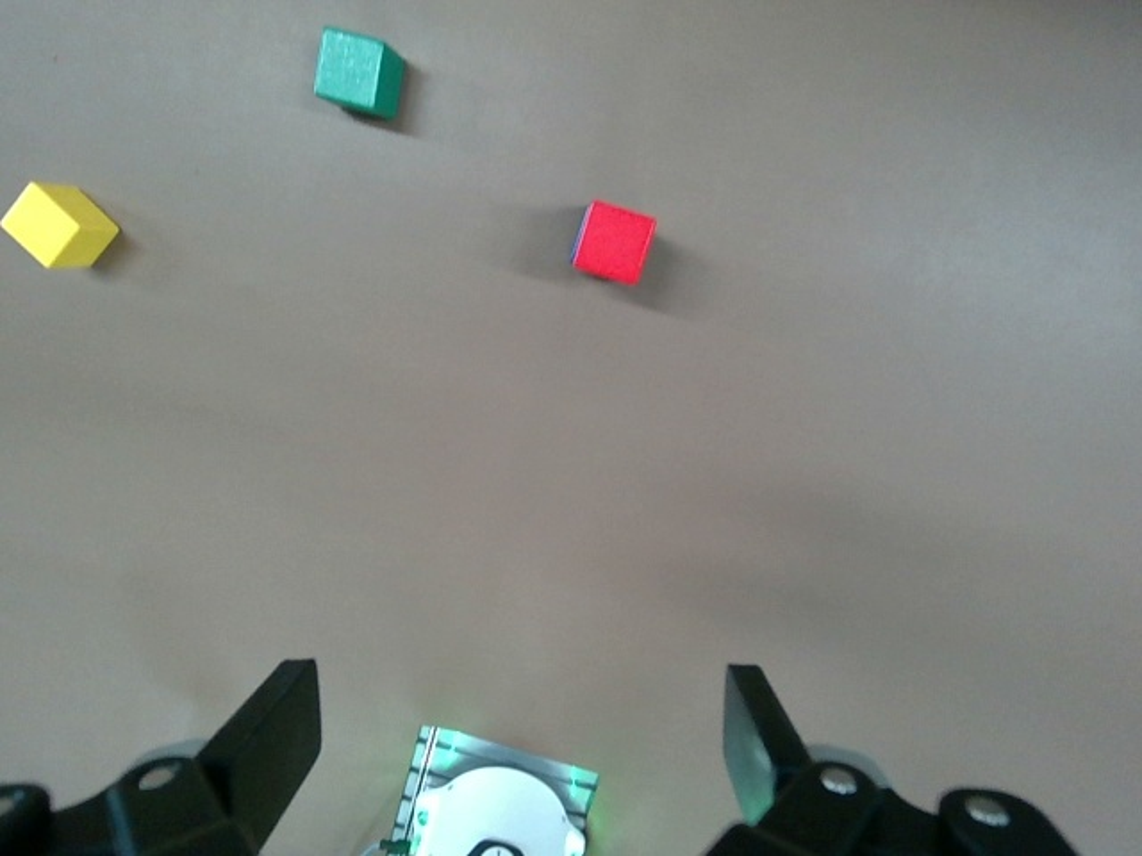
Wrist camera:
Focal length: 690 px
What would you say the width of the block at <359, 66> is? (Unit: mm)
61 mm
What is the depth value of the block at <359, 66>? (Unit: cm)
51.6 cm
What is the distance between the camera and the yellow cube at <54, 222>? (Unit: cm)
56.0 cm
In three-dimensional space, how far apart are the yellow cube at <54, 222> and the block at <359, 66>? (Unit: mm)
287 mm
